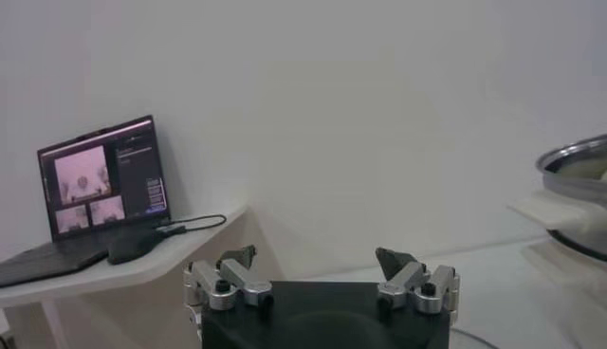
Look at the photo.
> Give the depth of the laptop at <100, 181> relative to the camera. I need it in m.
0.765 m
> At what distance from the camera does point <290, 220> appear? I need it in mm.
724 mm
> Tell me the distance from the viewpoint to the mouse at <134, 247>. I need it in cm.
47.9 cm
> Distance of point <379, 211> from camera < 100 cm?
Yes
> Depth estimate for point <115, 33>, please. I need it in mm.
743 mm
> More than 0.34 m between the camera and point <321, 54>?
Yes
